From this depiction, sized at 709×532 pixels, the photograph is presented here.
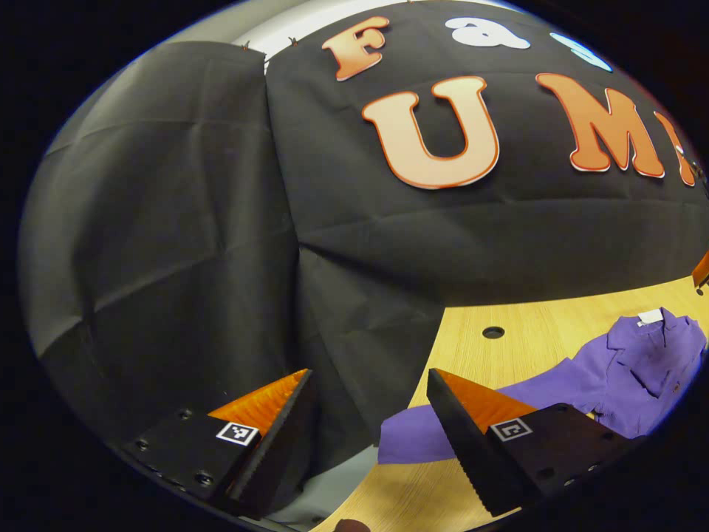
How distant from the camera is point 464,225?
536 mm

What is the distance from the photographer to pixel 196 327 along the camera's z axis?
434 millimetres

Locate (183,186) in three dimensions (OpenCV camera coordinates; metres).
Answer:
(-0.403, -0.212, 0.416)

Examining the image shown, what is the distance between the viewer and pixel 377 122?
52.7 centimetres

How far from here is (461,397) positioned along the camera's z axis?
0.101 metres

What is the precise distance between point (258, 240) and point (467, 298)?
62.4cm

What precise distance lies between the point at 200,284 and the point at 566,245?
896 millimetres

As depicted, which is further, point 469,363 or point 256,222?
point 256,222

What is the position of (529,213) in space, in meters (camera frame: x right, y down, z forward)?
(0.414, -0.148, 0.438)

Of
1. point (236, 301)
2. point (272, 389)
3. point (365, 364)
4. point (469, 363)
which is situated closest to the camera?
point (272, 389)

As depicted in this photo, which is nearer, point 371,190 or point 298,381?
point 298,381

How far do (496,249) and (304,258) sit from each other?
1.914 ft

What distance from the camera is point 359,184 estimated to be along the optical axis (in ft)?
2.026

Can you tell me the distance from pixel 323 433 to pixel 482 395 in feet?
3.362

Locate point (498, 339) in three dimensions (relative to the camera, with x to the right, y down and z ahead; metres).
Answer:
(0.342, 0.199, 0.464)

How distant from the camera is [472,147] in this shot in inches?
17.24

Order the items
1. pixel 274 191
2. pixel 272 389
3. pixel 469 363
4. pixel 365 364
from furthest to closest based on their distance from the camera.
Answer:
pixel 365 364 → pixel 274 191 → pixel 469 363 → pixel 272 389

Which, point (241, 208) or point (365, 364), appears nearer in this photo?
point (241, 208)

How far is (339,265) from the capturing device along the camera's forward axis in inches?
30.00

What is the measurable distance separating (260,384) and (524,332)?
71.0 centimetres

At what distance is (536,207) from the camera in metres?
0.422

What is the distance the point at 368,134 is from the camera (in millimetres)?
552

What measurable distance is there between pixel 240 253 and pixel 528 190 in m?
0.727
